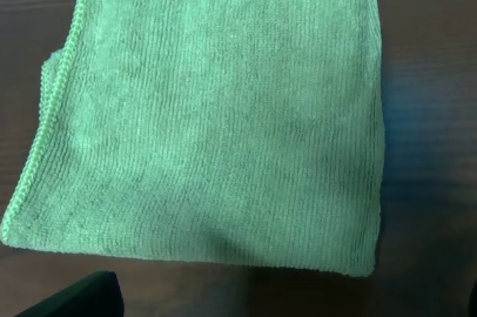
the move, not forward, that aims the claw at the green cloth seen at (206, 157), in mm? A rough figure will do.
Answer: Left 33 mm / up 1 mm
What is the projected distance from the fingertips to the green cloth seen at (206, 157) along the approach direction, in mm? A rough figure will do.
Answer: 69 mm
